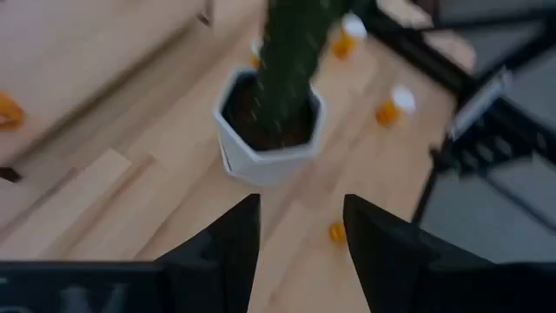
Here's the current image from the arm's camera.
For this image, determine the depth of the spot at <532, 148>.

64.2 cm

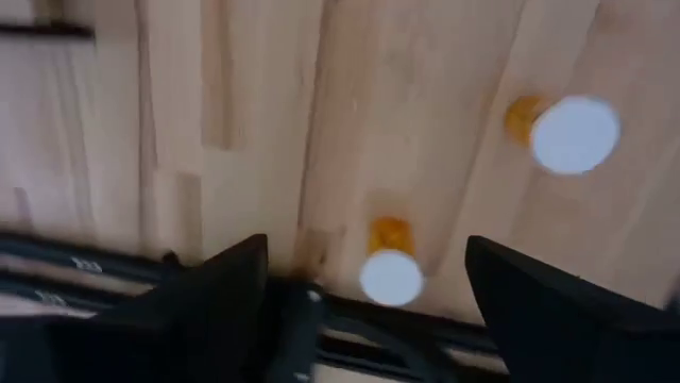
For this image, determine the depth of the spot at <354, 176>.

30.0 cm

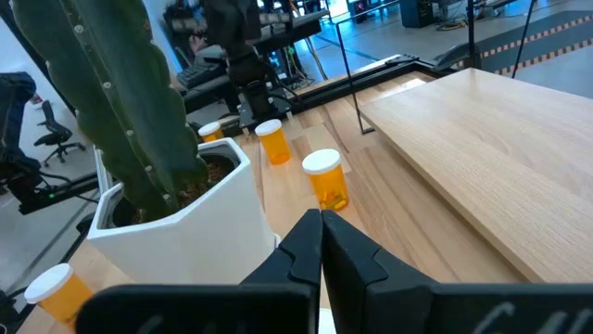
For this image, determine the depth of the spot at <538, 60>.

236.9 cm

